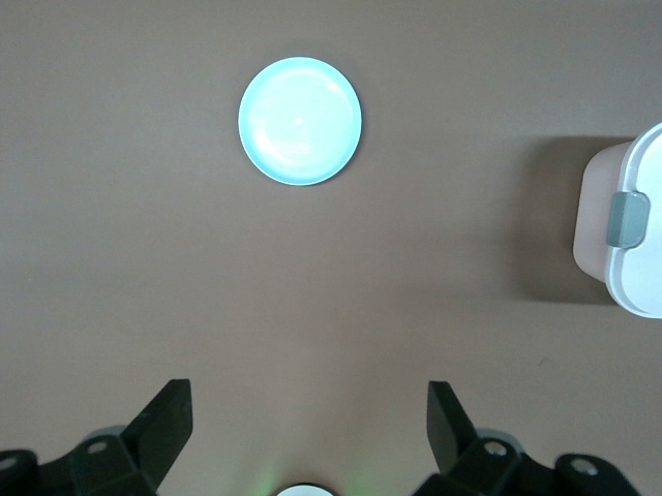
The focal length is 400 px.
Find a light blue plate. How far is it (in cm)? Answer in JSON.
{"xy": [300, 109], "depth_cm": 60.3}
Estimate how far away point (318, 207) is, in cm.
63.5
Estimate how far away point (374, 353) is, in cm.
67.4
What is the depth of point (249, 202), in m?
0.640
